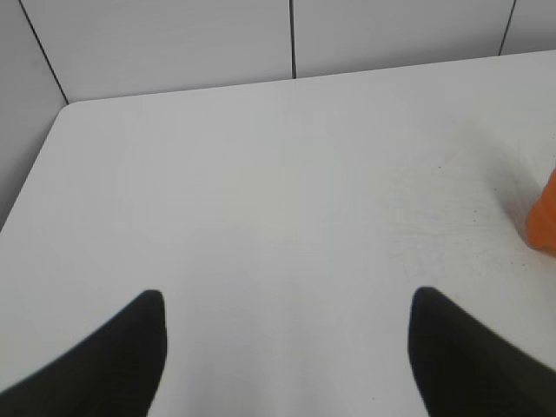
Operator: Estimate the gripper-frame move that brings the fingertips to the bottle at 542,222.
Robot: right: 26.9 cm / down: 11.2 cm / forward: 30.8 cm
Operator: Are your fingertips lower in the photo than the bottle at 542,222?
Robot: yes
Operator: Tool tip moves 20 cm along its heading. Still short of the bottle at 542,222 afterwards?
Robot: yes
